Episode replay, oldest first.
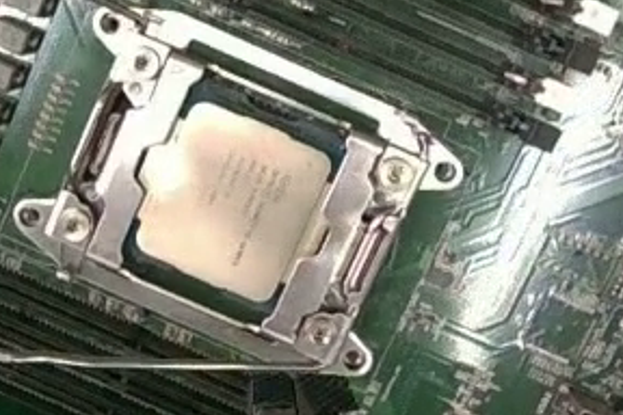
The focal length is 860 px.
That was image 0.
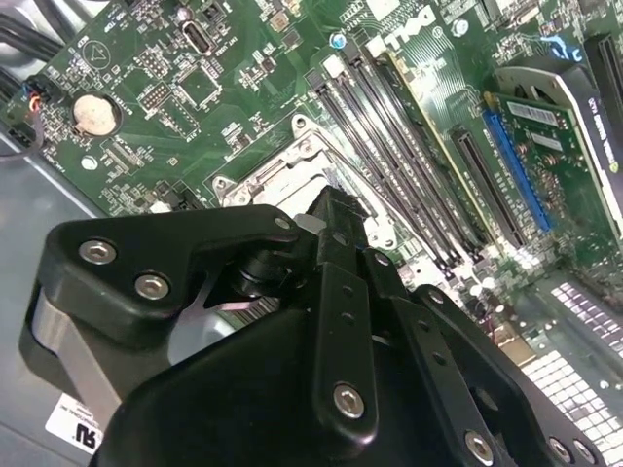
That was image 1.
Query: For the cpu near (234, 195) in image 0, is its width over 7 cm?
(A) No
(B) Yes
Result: (A)
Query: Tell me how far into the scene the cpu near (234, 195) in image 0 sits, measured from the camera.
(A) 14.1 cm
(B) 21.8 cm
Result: (B)
